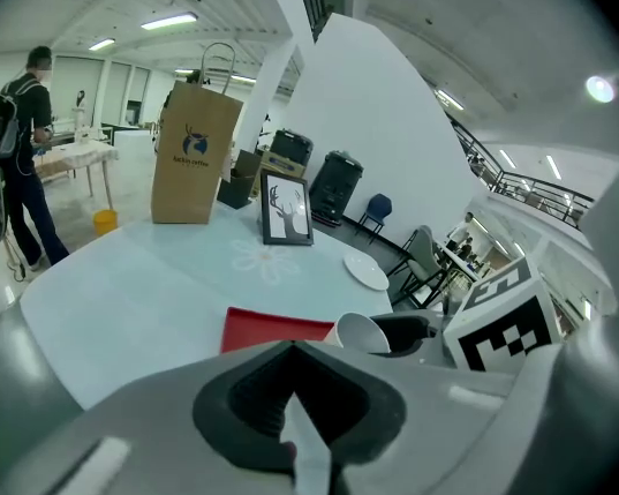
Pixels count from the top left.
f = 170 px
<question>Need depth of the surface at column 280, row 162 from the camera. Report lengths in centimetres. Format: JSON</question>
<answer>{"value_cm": 216.8}</answer>
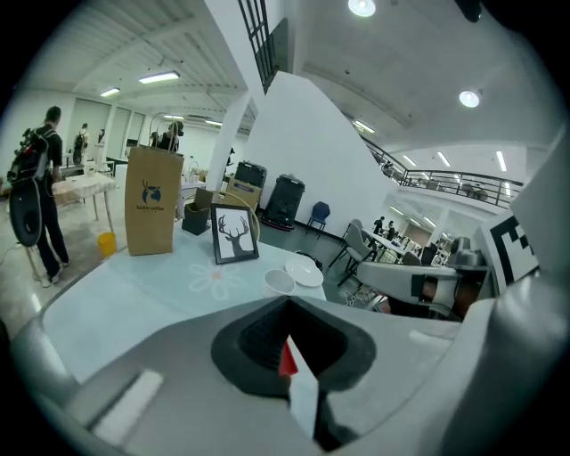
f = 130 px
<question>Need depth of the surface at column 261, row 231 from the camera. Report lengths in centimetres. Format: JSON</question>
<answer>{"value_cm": 230.0}</answer>
